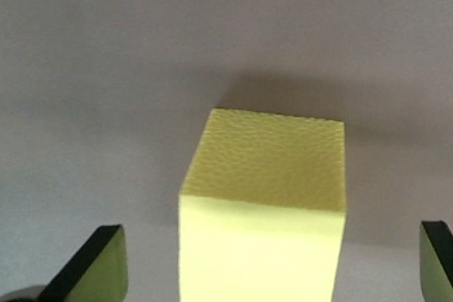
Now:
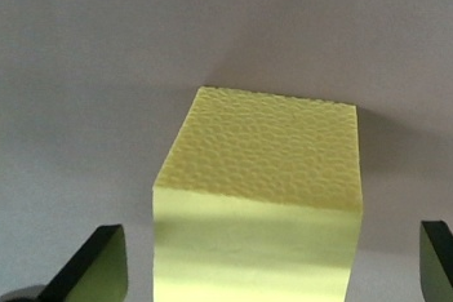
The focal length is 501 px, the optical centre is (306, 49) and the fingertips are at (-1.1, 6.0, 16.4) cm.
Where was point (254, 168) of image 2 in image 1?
[259, 178]
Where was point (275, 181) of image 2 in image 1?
[276, 188]
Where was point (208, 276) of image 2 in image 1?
[224, 266]
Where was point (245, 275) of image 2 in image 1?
[253, 264]
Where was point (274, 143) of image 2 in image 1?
[275, 157]
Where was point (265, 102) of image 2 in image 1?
[267, 121]
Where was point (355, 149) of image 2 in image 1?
[341, 159]
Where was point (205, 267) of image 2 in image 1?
[222, 259]
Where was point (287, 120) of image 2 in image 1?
[285, 136]
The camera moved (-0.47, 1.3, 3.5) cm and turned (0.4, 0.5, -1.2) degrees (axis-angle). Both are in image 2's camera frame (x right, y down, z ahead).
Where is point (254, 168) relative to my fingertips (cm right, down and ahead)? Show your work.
In image 1: (259, 178)
Lens distortion: small
Corrected for the turn = (259, 178) rotated by (-0.4, -0.5, 1.2) degrees = (252, 181)
Disparity in y = 181 - 168 = 13 px
Pixels from centre = 181 - 49 = 132 px
Depth = (focal length · move down - pixels from centre · move ahead) / disparity = (501 · 1.3 - 132 · 3.5) / 13 = (651.3 - 462) / 13 = 189.3 / 13 = 14.6 cm
Right of the camera = (x - centre x) · depth / focal length = (254 - 306) · 14.6 / 501 = -1.5 cm
Down from the camera = (y - centre y) · depth / focal length = (168 - 49) · 14.6 / 501 = 3.5 cm
From the fingertips = (right, down, depth) - fingertips = (-1.5, 3.5, 14.6) - (-1.1, 6.0, 16.4) = (-0.4, -2.5, -1.8) cm
Would the fingertips close on that exact spot? no
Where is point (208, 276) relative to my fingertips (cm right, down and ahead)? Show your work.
In image 1: (224, 266)
Lens distortion: small
Corrected for the turn = (224, 266) rotated by (-0.4, -0.5, 1.2) degrees = (215, 269)
Disparity in x = 215 - 208 = 7 px, too small to triangulate
Estimated depth ≈ 14.6 cm
Right of the camera = (x - centre x) · depth / focal length = (208 - 306) · 14.6 / 501 = -2.9 cm
Down from the camera = (y - centre y) · depth / focal length = (276 - 49) · 14.6 / 501 = 6.6 cm
From the fingertips = (right, down, depth) - fingertips = (-2.9, 6.6, 14.6) - (-1.1, 6.0, 16.4) = (-1.8, 0.6, -1.8) cm
Would the fingertips close on that exact spot? yes
